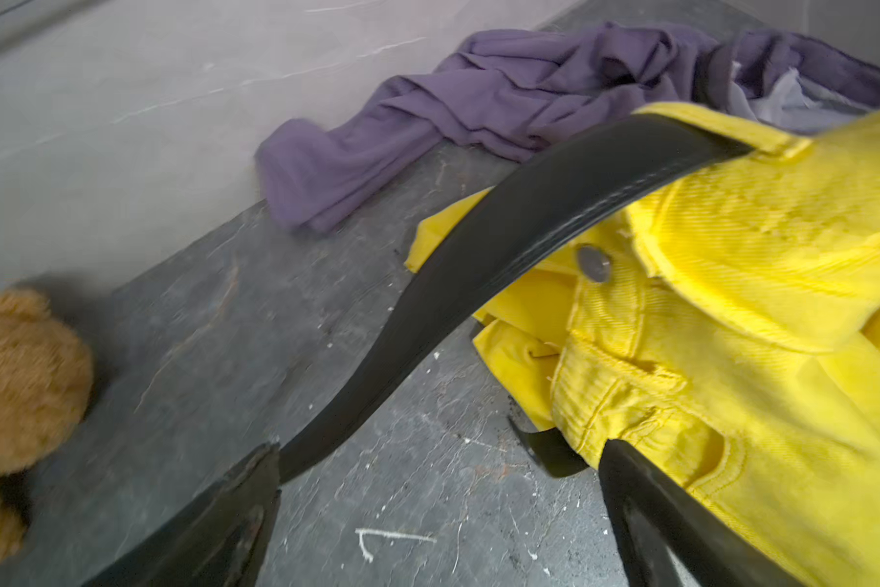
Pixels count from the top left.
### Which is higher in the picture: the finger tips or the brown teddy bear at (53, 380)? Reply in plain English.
In the picture, the brown teddy bear at (53, 380) appears higher than the finger tips.

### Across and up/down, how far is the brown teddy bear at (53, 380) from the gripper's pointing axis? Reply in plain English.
To line the gripper up with the brown teddy bear at (53, 380) in its own frame, it should move 0.343 m left and 0.117 m down.

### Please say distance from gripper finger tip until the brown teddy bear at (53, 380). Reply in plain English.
About 0.396 m from the brown teddy bear at (53, 380).

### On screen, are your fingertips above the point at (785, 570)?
Yes.

